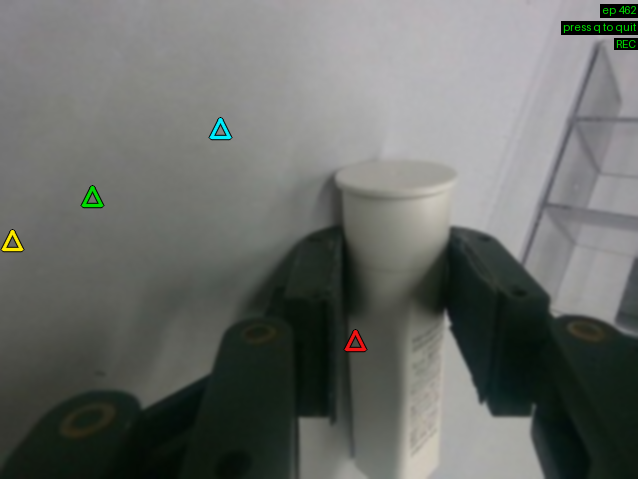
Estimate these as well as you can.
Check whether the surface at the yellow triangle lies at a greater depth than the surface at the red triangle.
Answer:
Nope.
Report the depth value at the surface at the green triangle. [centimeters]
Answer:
7.3
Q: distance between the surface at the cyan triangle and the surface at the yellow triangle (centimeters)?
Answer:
3.7
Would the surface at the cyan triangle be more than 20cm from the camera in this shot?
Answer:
Nope.
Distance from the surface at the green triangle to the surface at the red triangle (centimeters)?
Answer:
5.6
